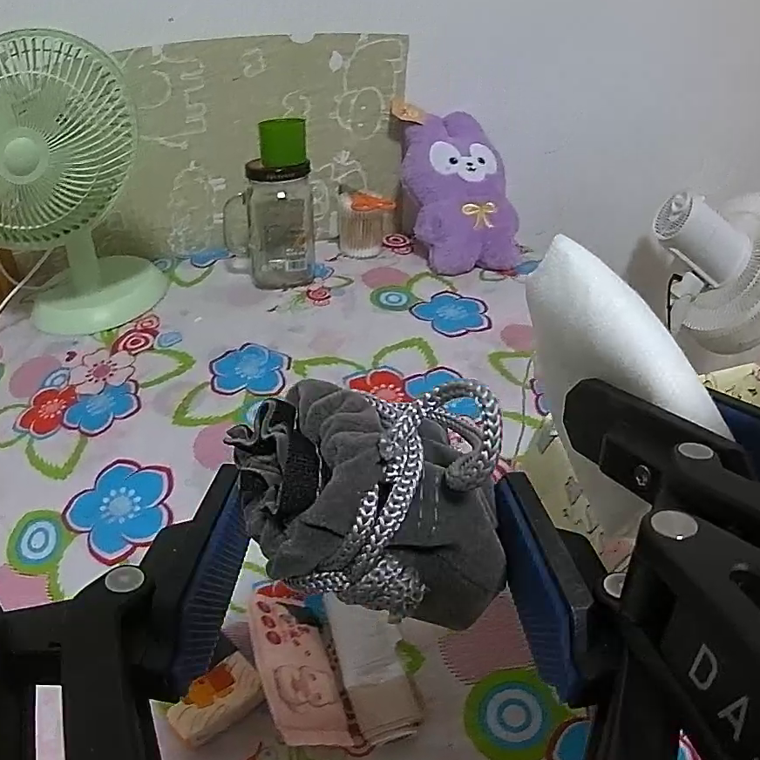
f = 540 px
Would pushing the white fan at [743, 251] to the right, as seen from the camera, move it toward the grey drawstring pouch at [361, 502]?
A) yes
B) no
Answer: B
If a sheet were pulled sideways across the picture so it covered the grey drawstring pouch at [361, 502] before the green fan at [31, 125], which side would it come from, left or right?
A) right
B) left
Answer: A
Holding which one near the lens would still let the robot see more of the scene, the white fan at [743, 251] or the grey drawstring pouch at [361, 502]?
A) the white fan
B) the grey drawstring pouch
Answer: B
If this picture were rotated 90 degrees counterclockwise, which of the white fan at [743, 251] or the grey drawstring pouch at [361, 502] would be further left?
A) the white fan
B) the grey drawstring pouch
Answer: A
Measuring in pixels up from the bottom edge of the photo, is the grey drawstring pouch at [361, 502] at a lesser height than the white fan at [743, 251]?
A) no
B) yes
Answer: B
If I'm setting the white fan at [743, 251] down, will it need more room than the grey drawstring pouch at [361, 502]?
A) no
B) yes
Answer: B
